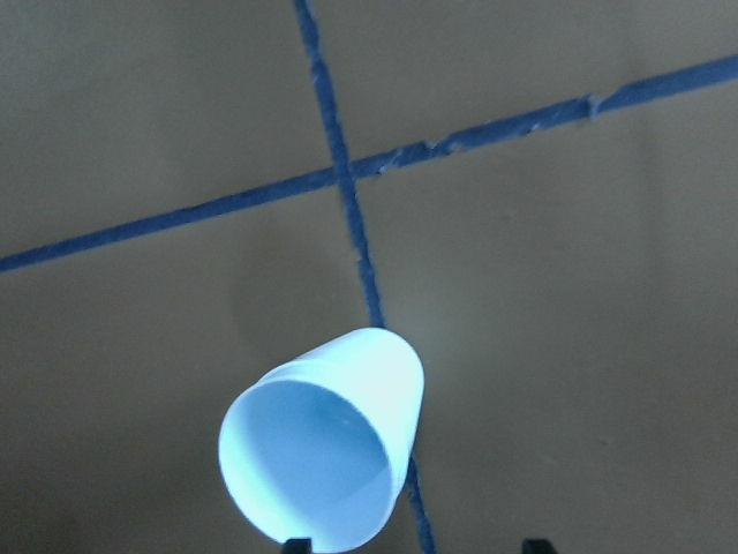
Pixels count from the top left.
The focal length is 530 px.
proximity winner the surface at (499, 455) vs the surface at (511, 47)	the surface at (511, 47)
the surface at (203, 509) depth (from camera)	14.3 in
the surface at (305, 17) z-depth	10.9 in
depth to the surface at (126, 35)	12.1 in
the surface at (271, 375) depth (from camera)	8.9 in
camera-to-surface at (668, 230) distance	9.7 in
